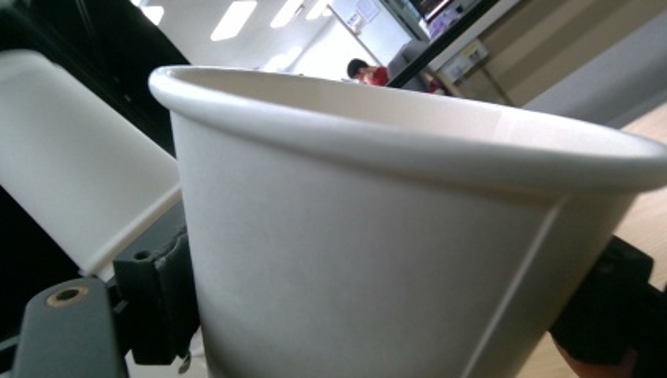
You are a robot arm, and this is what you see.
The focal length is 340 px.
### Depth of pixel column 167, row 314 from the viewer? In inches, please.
2.6 inches.

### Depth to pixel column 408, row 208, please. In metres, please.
0.042 metres.

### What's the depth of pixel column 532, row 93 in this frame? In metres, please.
1.382 metres.

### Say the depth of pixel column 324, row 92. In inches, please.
4.8 inches.

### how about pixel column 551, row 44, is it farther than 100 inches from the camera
No.

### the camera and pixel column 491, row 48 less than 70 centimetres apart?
No.

